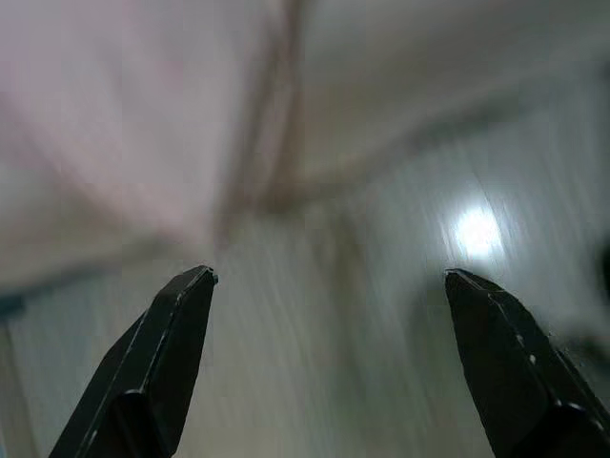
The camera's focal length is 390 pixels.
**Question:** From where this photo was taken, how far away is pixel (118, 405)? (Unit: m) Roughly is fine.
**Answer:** ~0.06 m

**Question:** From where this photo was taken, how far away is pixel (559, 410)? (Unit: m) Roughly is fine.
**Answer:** ~0.06 m

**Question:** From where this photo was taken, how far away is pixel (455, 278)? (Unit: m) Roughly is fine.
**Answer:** ~0.11 m

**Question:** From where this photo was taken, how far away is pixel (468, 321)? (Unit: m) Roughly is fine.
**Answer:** ~0.09 m

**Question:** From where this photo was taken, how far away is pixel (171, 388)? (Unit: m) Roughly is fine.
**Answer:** ~0.08 m

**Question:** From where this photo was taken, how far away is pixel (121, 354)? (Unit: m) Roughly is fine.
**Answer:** ~0.07 m

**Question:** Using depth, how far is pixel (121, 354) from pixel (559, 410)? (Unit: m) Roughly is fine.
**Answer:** ~0.08 m

